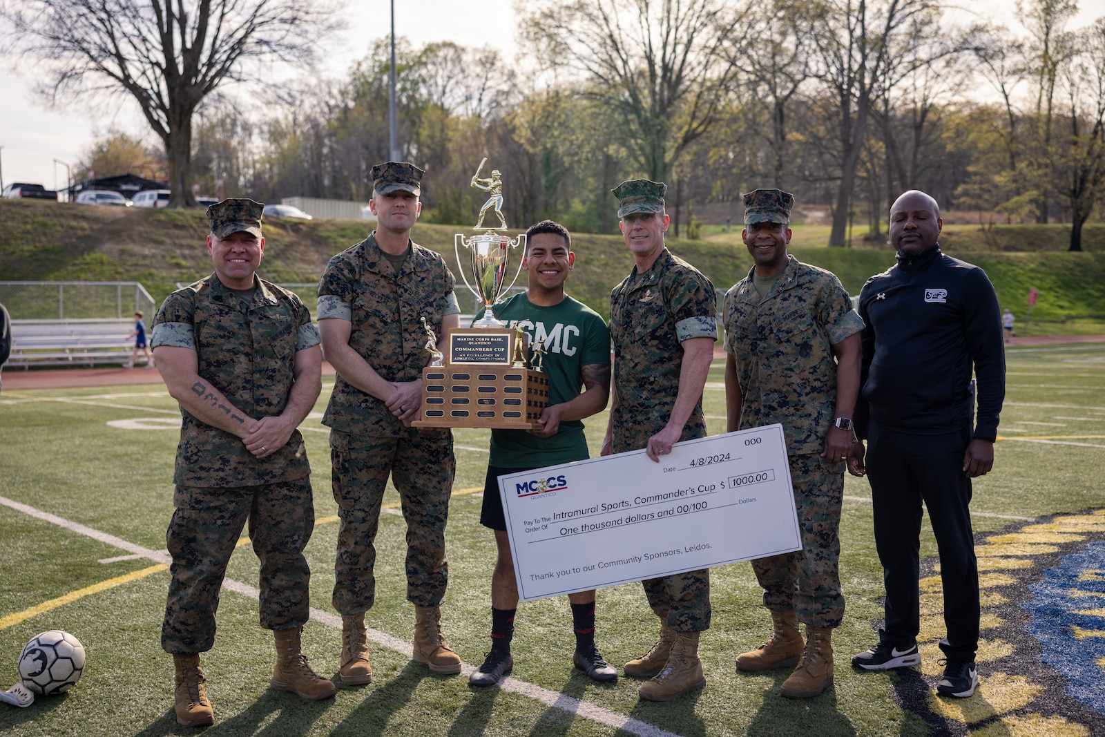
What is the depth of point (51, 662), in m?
3.676
